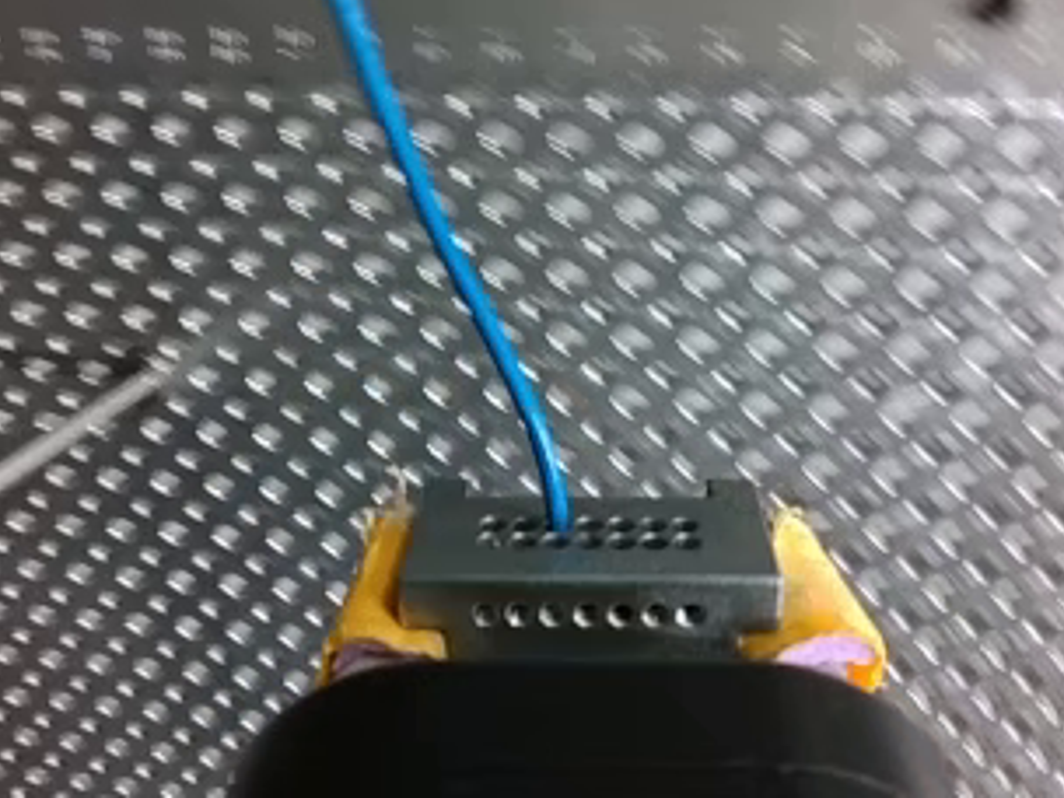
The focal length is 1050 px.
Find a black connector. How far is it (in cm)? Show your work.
Position in the image: (589, 551)
Edge pixels: (400, 570), (775, 570)
Size in pixels = 775 - 400 = 375 px
Physical size ≈ 4.0 cm
Depth = focal length · physical size / size in pixels = 1050 · 4.0 / 375 = 11.2 cm
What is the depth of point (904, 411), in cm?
31.1
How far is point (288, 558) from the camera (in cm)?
36.9
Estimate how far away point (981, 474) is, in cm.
31.5
